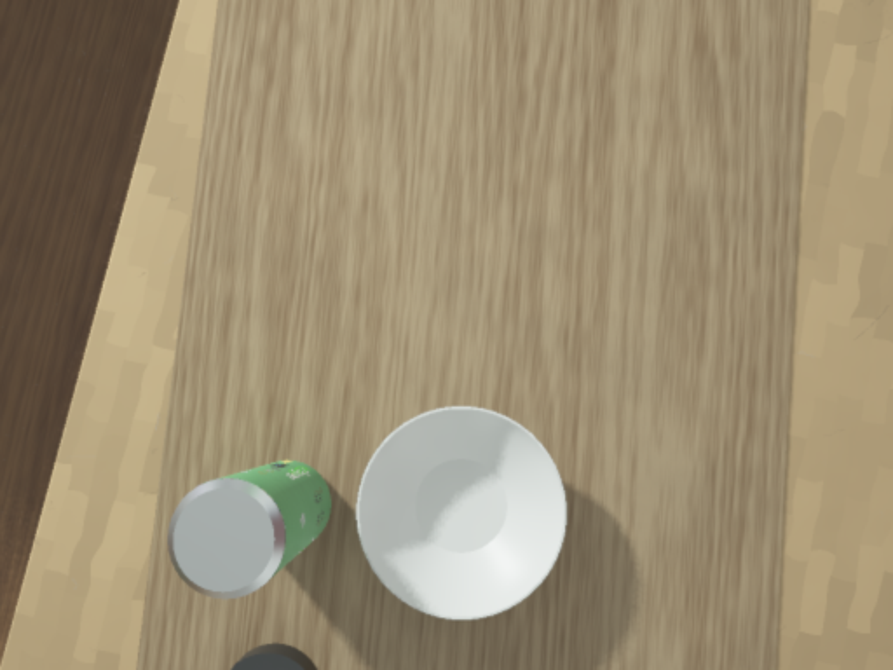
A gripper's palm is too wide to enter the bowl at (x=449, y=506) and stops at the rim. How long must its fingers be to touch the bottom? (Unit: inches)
1
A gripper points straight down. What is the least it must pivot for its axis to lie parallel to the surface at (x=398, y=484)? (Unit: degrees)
53
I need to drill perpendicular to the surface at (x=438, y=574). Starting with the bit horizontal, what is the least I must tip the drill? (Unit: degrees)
52
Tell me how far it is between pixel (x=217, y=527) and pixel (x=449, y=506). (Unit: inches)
6
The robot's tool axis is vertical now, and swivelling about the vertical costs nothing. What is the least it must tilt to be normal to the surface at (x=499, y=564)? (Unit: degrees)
37
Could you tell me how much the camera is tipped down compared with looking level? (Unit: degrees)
85
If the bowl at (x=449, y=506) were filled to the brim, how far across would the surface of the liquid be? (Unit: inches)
5
